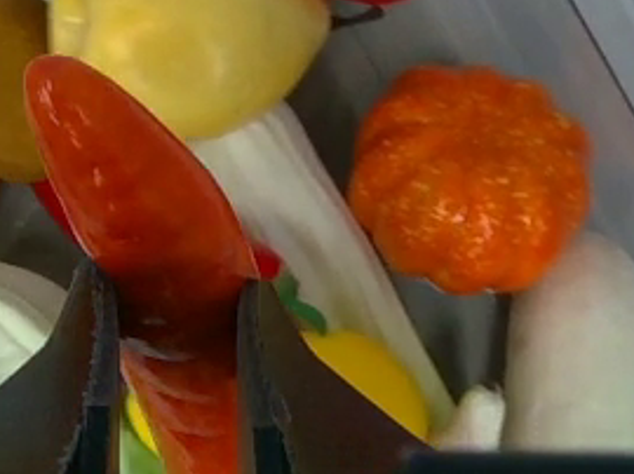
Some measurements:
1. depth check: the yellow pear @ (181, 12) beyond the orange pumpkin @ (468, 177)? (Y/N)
N
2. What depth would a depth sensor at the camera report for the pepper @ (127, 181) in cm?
12.9 centimetres
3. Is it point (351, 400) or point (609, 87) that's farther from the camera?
point (609, 87)
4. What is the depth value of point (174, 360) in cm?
14.2 centimetres
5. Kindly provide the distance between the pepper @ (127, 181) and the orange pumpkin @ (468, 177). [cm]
18.8 centimetres
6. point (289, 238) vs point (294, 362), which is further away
point (289, 238)
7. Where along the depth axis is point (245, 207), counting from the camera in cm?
31.7 centimetres
